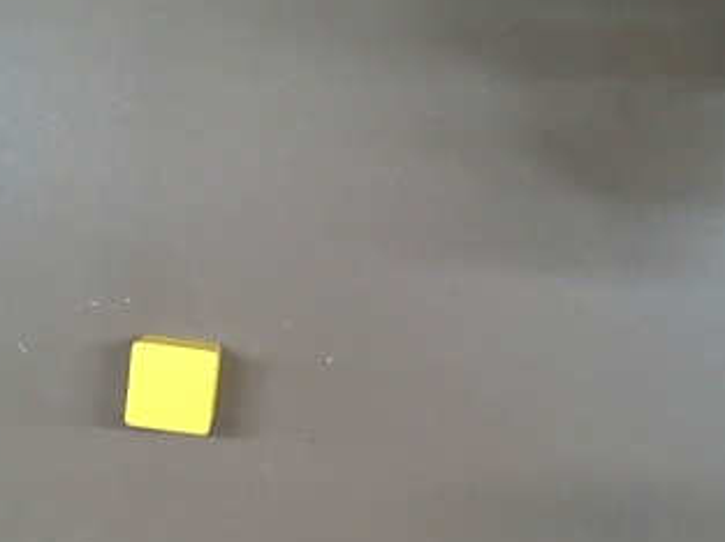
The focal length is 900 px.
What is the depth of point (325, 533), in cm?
57.8
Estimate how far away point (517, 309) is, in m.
0.556
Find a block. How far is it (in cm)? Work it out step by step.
Position in the image: (172, 385)
Edge pixels: (125, 380), (219, 391)
Apparent span = sqrt((219 - 125)**2 + (391 - 380)**2) = 95 px
Real span ~ 5.4 cm
Distance = focal length * real span / apparent span = 900 * 5.4 / 95 = 51.2 cm
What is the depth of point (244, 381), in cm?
56.4
